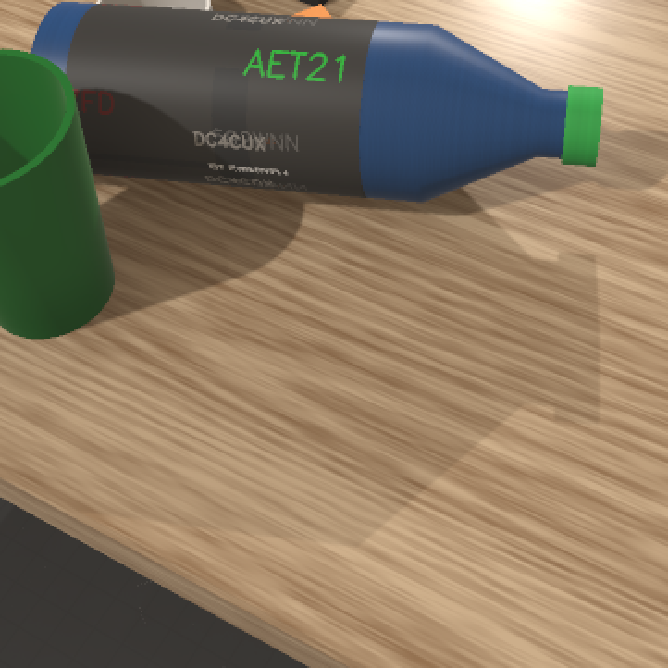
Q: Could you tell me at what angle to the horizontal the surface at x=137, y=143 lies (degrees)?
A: 79
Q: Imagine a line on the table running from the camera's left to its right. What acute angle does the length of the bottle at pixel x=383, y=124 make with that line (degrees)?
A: 11
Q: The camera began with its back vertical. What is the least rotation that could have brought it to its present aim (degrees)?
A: 55
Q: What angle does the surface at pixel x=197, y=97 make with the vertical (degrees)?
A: 45
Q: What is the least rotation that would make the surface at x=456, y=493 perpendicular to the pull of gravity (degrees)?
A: 0
